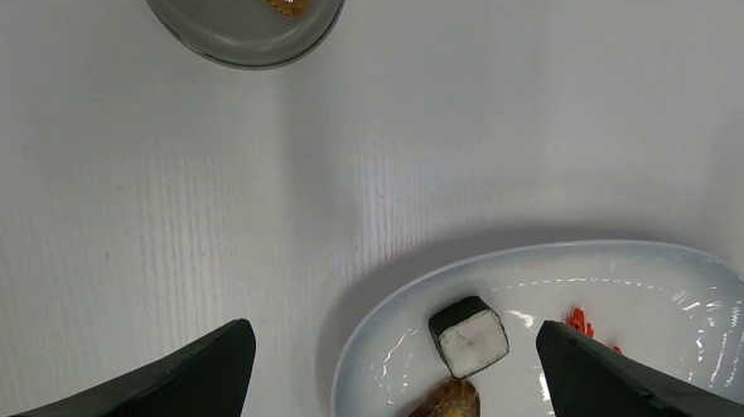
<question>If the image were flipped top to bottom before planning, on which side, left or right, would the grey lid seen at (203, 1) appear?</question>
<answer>left</answer>
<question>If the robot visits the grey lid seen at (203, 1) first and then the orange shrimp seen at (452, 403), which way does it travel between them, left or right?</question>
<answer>right</answer>
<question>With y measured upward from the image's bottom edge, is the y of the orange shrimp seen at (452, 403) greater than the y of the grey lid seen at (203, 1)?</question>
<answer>no</answer>
